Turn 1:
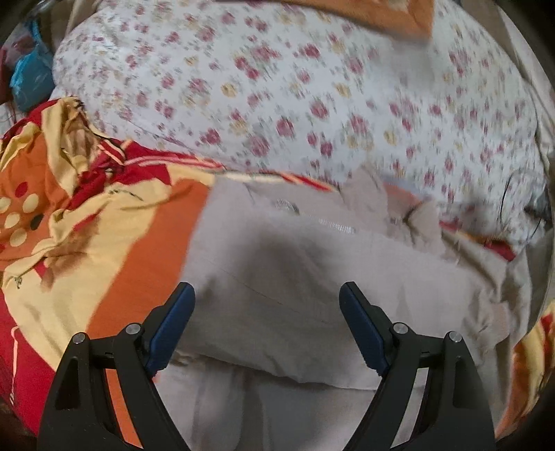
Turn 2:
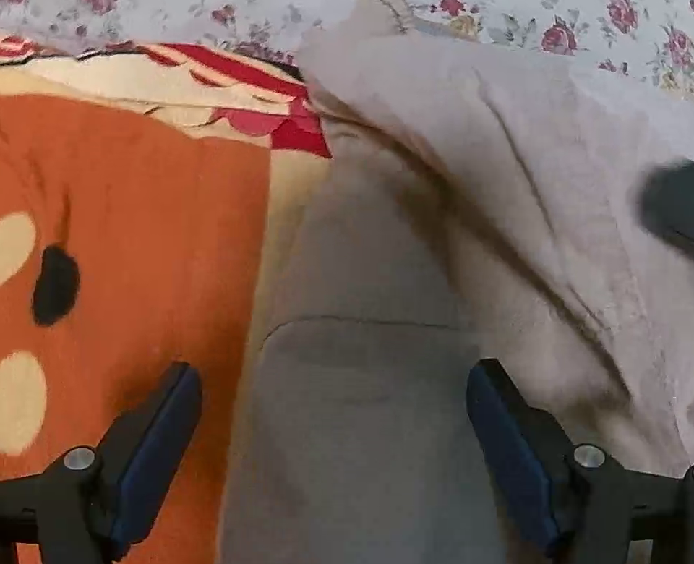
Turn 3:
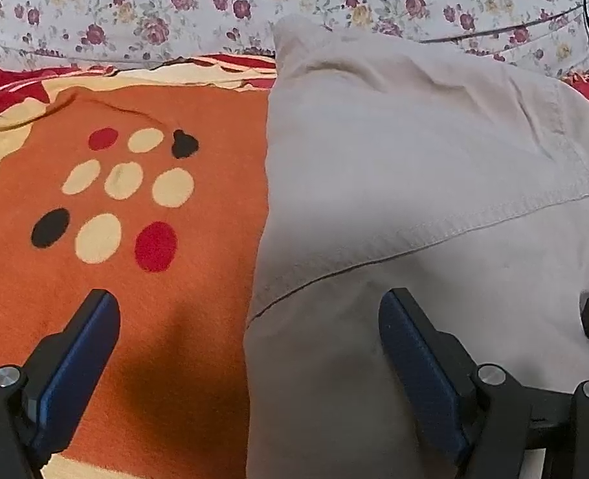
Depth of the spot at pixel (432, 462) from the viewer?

9.1 centimeters.

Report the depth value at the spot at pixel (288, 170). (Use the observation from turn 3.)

18.1 centimeters.

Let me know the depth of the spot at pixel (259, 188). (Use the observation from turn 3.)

25.5 centimeters.

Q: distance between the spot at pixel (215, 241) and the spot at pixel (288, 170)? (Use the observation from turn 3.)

6.6 centimeters.

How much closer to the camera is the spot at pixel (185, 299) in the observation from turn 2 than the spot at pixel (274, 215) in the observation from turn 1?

5.8 centimeters.

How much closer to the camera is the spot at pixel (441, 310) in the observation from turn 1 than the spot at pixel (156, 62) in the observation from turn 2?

6.3 centimeters.

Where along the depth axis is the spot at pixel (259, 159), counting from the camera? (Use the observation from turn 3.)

27.6 centimeters.

